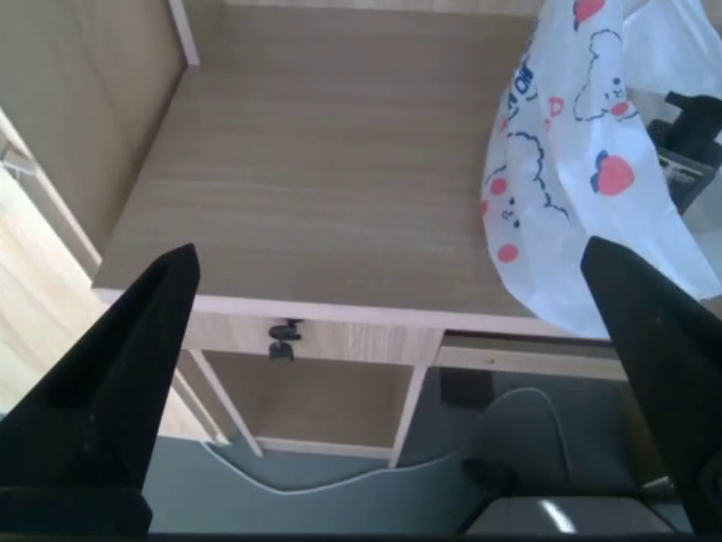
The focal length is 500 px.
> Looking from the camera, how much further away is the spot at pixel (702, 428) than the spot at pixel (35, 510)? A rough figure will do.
0.03 m.
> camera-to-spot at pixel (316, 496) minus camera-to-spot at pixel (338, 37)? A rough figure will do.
0.32 m.
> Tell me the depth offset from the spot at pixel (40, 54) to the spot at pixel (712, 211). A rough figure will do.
0.09 m.
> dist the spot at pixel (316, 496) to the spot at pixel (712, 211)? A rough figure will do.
0.83 m.
